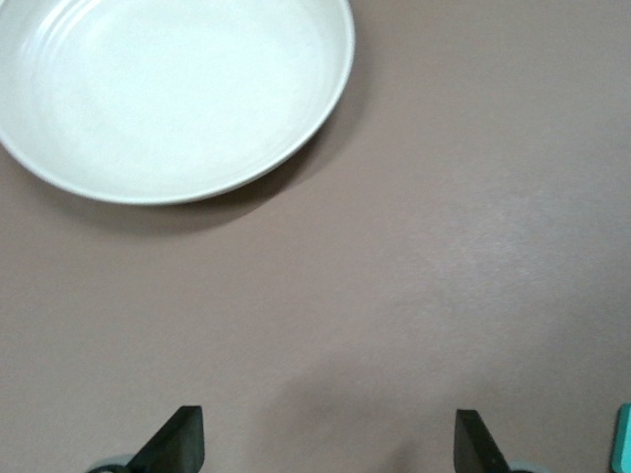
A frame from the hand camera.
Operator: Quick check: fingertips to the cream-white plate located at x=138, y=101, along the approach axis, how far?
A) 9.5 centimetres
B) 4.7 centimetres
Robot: A
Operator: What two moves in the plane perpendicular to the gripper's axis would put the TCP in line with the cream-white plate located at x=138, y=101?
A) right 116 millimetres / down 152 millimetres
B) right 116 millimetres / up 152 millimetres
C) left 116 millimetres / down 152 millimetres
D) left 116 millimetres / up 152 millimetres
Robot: D
